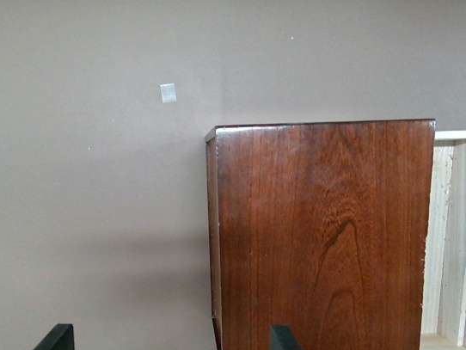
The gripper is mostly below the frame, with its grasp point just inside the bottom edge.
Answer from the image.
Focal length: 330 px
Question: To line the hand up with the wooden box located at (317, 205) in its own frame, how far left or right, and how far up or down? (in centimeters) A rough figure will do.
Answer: right 16; up 5

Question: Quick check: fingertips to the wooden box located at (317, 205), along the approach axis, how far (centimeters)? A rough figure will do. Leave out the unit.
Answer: 23

